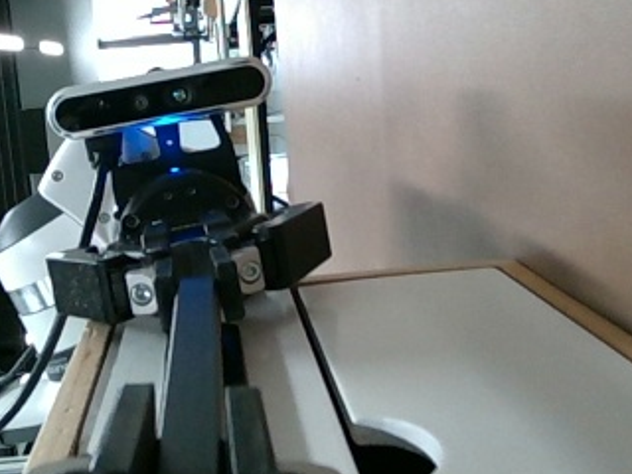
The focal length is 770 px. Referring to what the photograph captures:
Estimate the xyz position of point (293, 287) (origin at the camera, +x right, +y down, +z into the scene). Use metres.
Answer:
(-0.011, 0.022, 0.347)

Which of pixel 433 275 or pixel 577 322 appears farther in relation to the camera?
pixel 433 275

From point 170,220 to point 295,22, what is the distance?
84.9 centimetres

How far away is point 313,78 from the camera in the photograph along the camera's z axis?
3.277 ft

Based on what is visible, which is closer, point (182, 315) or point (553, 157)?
point (182, 315)

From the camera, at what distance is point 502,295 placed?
0.337 metres

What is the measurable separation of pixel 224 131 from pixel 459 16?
16.4cm

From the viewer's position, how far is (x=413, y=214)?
0.582 meters

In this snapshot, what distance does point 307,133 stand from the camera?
1119 mm

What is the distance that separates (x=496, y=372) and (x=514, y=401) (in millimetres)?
23

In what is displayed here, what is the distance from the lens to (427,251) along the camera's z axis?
557 millimetres

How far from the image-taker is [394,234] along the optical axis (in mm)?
654

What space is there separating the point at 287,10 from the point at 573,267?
3.087 ft

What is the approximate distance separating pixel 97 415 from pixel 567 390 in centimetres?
14.3

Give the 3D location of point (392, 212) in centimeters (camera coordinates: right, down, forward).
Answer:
(6.3, -2.2, 65.3)

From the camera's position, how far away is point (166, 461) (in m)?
0.144

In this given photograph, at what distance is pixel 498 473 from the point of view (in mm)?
199

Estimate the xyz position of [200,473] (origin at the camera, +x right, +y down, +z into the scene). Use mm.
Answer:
(-21, 42, 141)

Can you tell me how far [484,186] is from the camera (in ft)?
1.409

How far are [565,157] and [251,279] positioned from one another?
14.3 cm

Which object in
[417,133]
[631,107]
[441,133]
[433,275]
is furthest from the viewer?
[417,133]

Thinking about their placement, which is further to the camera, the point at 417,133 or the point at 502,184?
the point at 417,133

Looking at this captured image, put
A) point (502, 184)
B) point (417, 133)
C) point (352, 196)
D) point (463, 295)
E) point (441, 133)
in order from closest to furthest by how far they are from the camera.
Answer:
point (463, 295) → point (502, 184) → point (441, 133) → point (417, 133) → point (352, 196)
